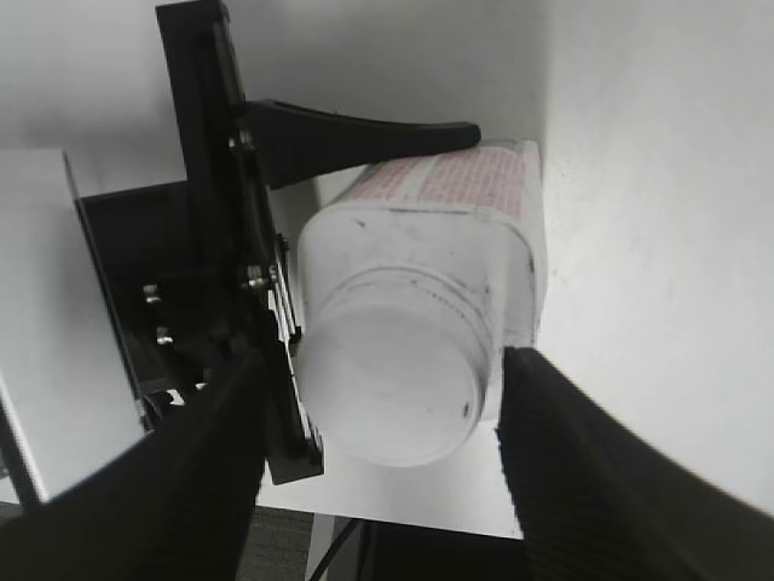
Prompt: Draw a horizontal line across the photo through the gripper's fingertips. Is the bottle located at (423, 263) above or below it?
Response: above

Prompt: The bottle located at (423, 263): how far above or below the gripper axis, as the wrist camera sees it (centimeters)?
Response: up 2.3cm

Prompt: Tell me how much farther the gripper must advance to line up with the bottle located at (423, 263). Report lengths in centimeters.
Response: roughly 1.3cm

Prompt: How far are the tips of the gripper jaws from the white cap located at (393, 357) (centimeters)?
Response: roughly 1.6cm

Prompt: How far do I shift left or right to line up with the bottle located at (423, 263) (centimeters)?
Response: right 0.9cm

